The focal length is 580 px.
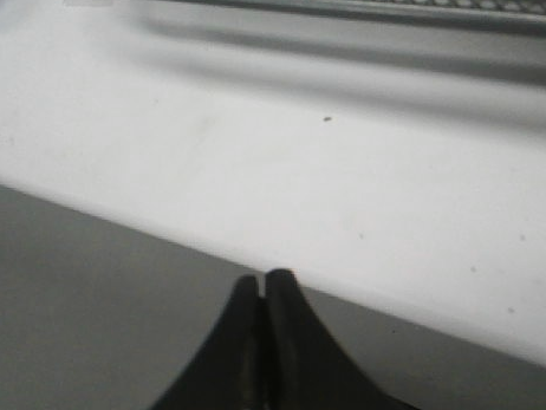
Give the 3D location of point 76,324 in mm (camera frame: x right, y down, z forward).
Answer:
(-417, 251, 1252)

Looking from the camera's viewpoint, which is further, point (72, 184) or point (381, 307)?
point (72, 184)

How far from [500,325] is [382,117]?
0.079 m

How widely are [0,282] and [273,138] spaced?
1.302 m

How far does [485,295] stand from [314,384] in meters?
0.134

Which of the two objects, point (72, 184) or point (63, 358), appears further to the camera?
point (63, 358)

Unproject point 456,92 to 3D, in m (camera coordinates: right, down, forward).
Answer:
(0.063, -0.038, 0.199)

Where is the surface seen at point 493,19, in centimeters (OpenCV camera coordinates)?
(5.8, -4.9, 15.3)

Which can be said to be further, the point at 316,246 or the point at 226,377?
the point at 316,246

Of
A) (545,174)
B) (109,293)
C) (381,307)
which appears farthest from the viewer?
(109,293)

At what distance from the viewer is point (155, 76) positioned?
0.832 feet

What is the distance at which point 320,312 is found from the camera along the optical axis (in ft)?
0.711

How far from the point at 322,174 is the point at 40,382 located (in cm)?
124.7

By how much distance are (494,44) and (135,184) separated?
0.505 ft

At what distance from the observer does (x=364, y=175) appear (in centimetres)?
21.1

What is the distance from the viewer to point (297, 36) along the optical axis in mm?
225

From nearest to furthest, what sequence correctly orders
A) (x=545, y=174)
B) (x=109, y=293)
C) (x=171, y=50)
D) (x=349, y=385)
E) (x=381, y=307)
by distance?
(x=349, y=385) < (x=545, y=174) < (x=381, y=307) < (x=171, y=50) < (x=109, y=293)

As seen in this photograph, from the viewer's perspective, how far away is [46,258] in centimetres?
130.0

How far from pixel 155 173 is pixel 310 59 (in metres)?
0.083

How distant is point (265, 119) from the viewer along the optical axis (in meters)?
0.229

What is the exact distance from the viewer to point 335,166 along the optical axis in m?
0.216

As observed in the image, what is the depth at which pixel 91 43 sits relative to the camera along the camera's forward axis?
0.269 m

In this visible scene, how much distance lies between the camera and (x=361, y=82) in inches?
8.40
